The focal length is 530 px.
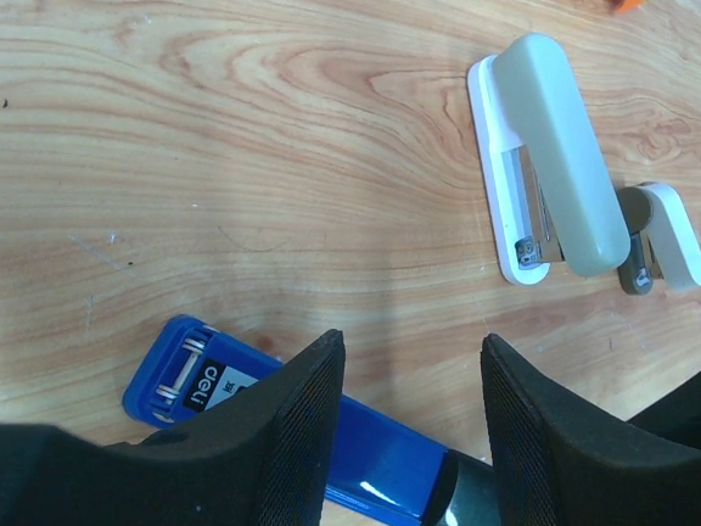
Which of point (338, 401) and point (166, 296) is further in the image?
point (166, 296)

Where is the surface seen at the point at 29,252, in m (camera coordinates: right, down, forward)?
(-0.084, -0.003, 0.148)

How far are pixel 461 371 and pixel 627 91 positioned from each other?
22.2cm

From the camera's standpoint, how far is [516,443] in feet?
0.294

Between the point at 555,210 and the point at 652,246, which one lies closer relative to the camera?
the point at 555,210

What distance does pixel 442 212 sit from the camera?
226mm

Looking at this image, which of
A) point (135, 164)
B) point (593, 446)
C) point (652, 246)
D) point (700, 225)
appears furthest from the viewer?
point (700, 225)

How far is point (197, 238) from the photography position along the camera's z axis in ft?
0.560

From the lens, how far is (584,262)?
20.3 centimetres

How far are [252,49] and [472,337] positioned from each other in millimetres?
145

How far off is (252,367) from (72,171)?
73 mm

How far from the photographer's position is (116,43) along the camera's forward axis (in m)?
0.163

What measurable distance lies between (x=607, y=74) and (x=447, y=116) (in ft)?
0.474

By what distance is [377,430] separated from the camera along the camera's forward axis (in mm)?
151

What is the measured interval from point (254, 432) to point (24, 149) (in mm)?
114

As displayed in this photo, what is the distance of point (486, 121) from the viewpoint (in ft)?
0.758

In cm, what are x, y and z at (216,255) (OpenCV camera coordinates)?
(-4.2, -0.2, 17.3)

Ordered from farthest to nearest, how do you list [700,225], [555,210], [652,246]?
[700,225], [652,246], [555,210]

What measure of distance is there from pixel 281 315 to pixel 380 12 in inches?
5.09

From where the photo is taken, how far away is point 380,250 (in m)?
0.207

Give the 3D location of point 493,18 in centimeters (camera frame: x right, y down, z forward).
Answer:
(7.0, -12.0, 25.3)

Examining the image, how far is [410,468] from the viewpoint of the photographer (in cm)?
15.2
